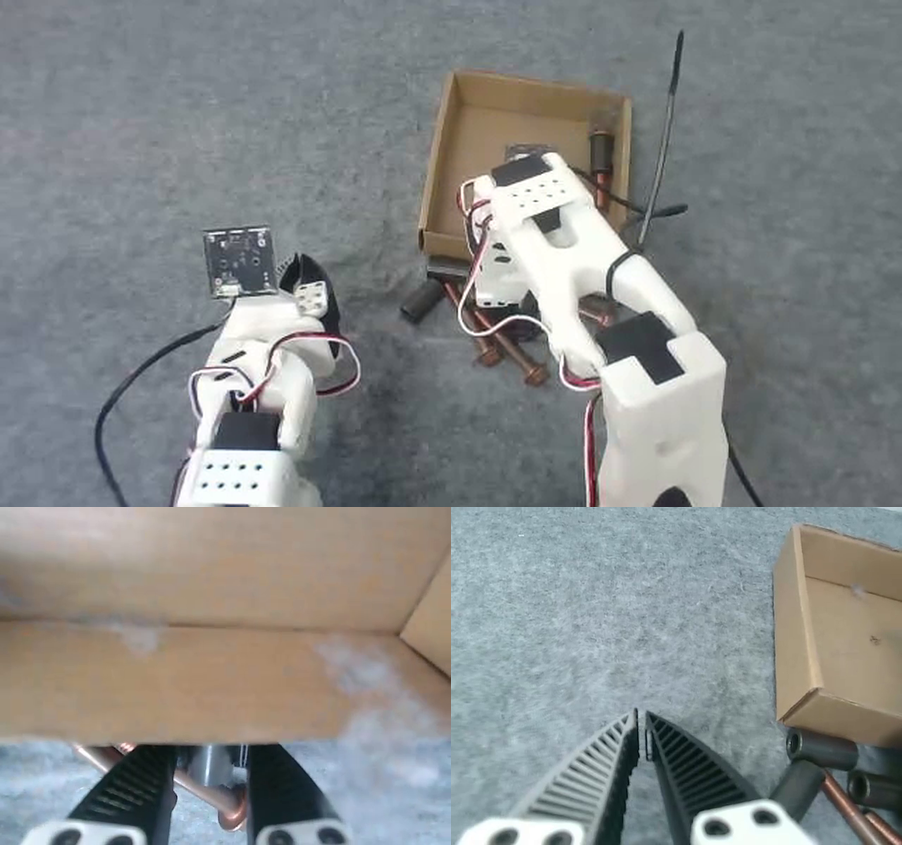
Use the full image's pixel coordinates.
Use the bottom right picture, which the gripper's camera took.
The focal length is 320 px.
### Looking at this photo, would you say point column 856, row 702 is nearer to the camera than point column 862, row 586?
yes

### What is the direct line distance between point column 856, row 702 and the sleeves at column 822, row 748? Use a full sentence.
The 3D distance between point column 856, row 702 and the sleeves at column 822, row 748 comes to 2.9cm.

### Find the distance between point column 463, row 734 and point column 692, row 759. Use a full sentence.
From point column 463, row 734 to point column 692, row 759 it is 12.4cm.

### what is distance of the sleeves at column 822, row 748 to the camera
Use a full sentence.
The sleeves at column 822, row 748 appears at a camera distance of 16.0cm.

### How much more distant from the viewpoint is point column 504, row 520 than point column 692, row 759? Use a full sentence.
Point column 504, row 520 is more remote from the camera than point column 692, row 759 by 12.8cm.

